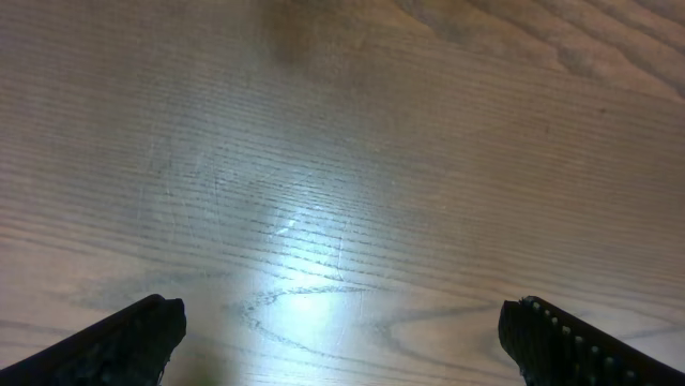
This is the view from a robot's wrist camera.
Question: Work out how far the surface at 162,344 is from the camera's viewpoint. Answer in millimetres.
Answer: 92

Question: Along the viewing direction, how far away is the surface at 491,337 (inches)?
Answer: 11.9

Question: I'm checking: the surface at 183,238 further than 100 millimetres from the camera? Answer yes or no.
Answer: Yes.

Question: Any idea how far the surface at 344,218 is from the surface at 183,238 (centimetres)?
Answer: 11.1

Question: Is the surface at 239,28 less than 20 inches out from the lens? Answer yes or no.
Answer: Yes.

